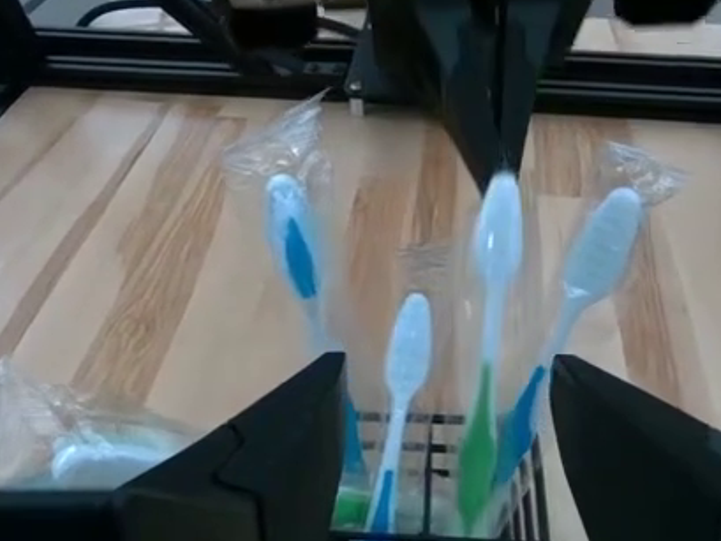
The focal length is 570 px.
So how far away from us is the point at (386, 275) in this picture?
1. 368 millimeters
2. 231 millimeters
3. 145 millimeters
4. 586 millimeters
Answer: 1.
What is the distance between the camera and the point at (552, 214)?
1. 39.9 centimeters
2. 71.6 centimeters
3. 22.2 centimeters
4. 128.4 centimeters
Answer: 1.
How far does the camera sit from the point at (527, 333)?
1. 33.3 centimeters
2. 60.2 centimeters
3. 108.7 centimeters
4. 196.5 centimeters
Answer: 1.
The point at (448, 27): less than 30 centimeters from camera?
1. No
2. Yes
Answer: 2.
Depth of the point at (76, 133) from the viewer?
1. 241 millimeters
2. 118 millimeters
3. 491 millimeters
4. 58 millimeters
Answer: 3.
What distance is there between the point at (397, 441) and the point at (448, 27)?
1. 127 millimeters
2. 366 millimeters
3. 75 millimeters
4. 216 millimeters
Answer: 1.
